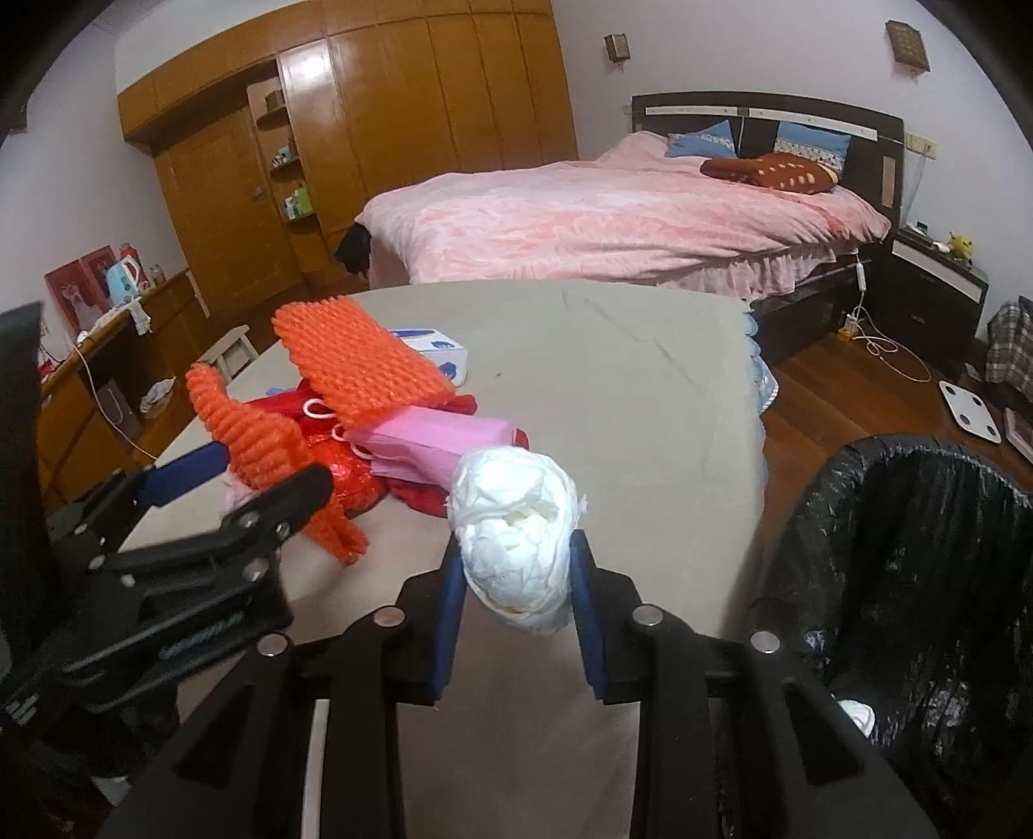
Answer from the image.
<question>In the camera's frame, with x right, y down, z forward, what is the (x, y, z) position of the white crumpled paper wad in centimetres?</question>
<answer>(-0.1, 2.3, 10.3)</answer>
